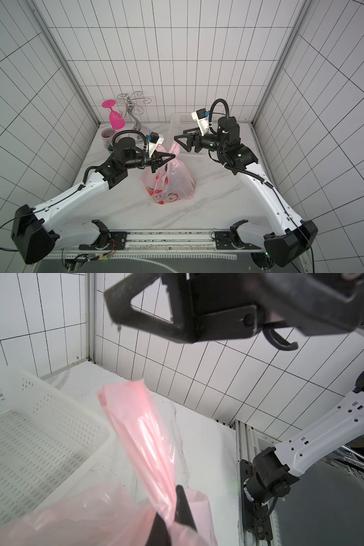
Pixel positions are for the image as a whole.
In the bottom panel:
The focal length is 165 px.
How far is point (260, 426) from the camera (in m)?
0.682
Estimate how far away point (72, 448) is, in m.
0.402
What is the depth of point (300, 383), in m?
0.564
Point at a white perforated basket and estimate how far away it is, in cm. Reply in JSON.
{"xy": [9, 434], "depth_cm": 38.2}
